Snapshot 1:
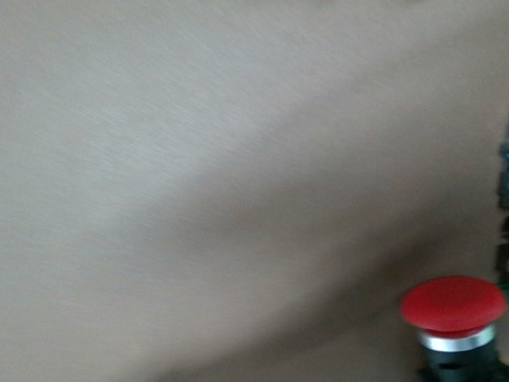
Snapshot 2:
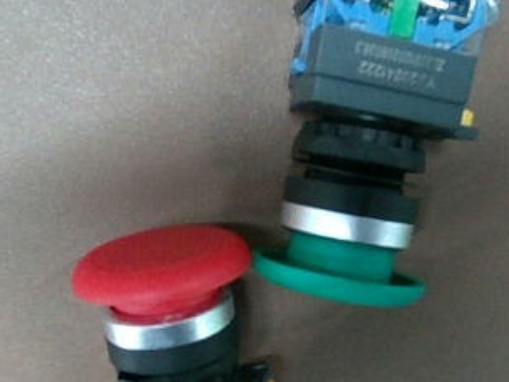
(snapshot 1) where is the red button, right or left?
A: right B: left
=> A
